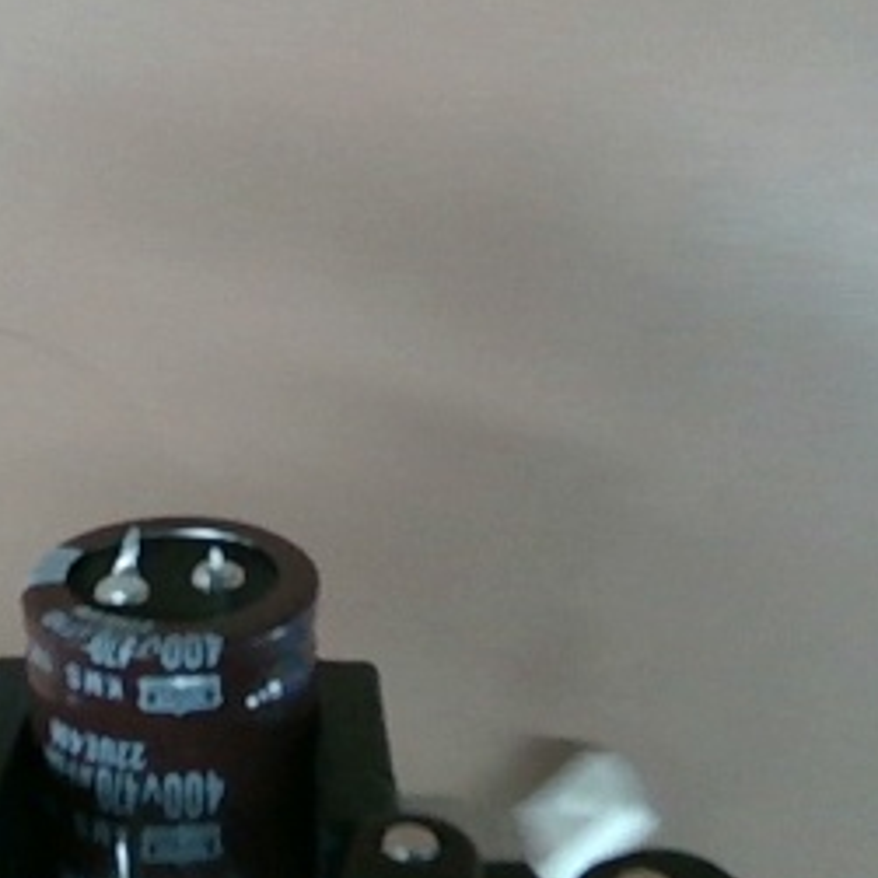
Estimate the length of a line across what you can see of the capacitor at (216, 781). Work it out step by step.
Real size ~ 2.6 cm
Edge pixels: (50, 781), (313, 781)
Size in pixels = 313 - 50 = 263 px
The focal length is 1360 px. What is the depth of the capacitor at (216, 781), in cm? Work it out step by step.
Depth = focal length * real size / size in pixels = 1360 * 2.6 / 263 = 13.4 cm
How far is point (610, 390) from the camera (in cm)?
31.5
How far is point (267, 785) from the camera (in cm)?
13.3
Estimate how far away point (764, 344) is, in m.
0.32
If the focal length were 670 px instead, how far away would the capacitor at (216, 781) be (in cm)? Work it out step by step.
Depth = focal length * real size / size in pixels = 670 * 2.6 / 263 = 6.6 cm
